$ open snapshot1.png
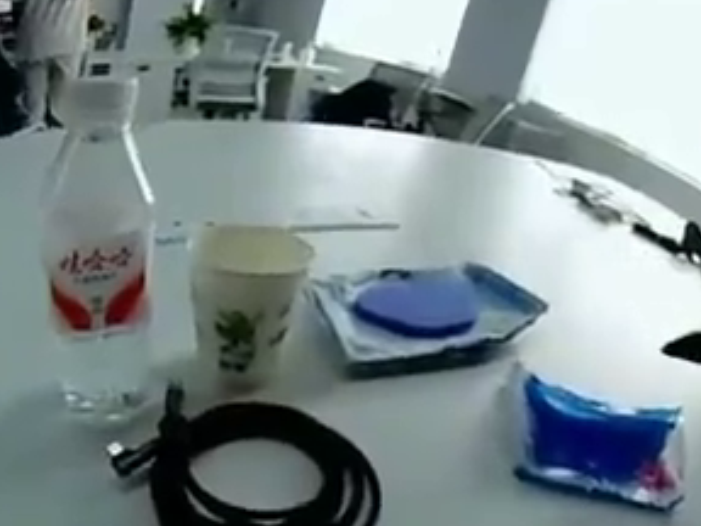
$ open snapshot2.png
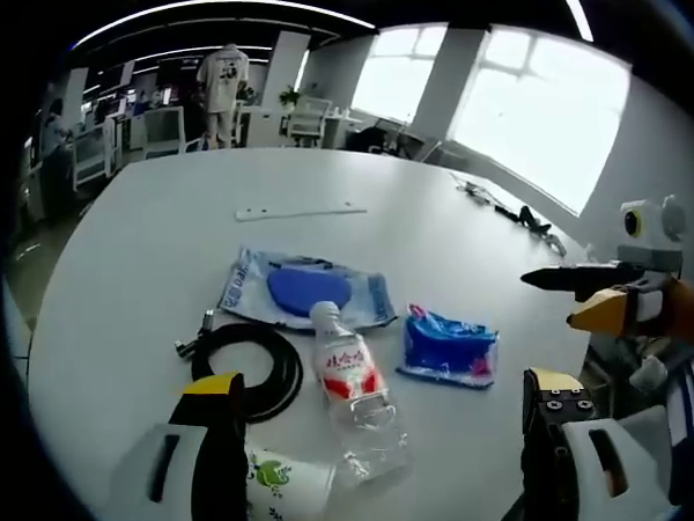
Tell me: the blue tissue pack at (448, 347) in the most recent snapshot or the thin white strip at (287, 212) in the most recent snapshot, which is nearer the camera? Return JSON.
{"answer": "blue tissue pack"}
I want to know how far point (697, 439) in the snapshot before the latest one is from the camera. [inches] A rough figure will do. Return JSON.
{"answer_in": 14}
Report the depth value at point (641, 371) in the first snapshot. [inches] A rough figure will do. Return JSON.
{"answer_in": 17}
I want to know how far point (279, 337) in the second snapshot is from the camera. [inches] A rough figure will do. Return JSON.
{"answer_in": 10}
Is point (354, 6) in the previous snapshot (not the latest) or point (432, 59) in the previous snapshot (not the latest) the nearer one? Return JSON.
{"answer": "point (432, 59) in the previous snapshot (not the latest)"}
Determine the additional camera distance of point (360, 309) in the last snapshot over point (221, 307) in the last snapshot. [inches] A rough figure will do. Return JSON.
{"answer_in": 2}
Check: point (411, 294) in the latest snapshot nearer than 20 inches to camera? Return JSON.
{"answer": true}
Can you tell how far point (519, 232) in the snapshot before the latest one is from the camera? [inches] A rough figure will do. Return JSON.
{"answer_in": 29}
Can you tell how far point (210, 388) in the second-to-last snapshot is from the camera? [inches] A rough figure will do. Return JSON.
{"answer_in": 12}
